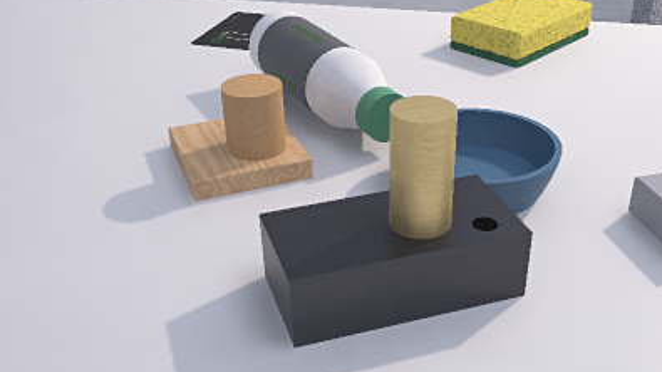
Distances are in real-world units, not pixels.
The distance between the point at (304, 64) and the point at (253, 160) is 9 cm.
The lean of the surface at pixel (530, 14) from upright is 90°.
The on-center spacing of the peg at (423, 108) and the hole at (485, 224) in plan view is 3 cm.
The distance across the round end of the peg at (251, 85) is 3 cm.
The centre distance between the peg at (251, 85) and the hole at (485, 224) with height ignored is 17 cm.
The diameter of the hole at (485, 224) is 1 cm.
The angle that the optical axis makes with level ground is 29°.
